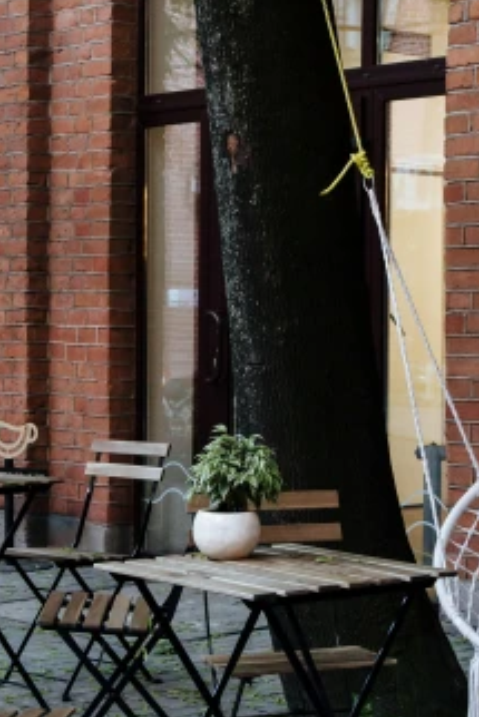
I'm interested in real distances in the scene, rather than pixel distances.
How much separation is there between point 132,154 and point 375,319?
6.24 feet

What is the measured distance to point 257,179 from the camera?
5176mm

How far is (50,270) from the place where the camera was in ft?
30.5

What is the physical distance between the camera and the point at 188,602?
796cm

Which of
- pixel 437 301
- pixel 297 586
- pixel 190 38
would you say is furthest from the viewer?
pixel 190 38

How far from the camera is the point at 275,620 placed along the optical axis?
13.1ft

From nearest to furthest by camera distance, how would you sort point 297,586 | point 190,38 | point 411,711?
point 297,586 < point 411,711 < point 190,38

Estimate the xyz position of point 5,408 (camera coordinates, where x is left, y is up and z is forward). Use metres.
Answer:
(1.22, -0.26, 9.34)

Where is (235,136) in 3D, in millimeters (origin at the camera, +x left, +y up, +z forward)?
(13, 646, 5190)

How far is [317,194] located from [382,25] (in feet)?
9.01

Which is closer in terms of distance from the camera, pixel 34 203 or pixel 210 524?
pixel 210 524

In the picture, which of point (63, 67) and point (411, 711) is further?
point (63, 67)

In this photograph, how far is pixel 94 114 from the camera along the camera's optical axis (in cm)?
898

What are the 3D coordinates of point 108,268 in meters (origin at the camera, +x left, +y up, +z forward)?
(0.65, 0.45, 8.89)

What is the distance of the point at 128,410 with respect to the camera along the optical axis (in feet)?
29.6

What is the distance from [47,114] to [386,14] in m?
2.27

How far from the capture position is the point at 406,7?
7655 mm

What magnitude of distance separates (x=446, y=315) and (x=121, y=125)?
8.39 ft

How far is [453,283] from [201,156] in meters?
2.14

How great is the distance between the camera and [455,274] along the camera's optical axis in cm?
700

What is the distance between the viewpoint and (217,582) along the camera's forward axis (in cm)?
399

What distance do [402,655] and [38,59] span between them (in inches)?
197
